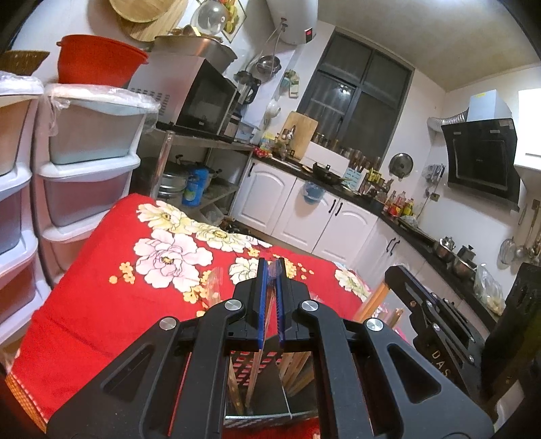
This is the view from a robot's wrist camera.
### Relative to the camera, is point [403, 68] farther off than the red floral cloth at pixel [111, 280]?
Yes

### Looking at this photo, what's the depth of point [178, 300], in m? Leave out the unit.
0.3

### Checking: how far is point [354, 126] from my camera right now, in m? Leave out the unit.
2.1

### What's the z-distance of point [346, 218] from the camera, in m? Leave out the unit.
1.7

### does the camera sit more than 0.9 m from point [340, 51]
Yes

### Depth-wise, point [140, 261] or point [321, 152]: which comes first?
point [140, 261]

### Length of the straight line joining point [354, 126] and the red floral cloth at pixel [111, 280], in m? Leave out the unit.
2.5

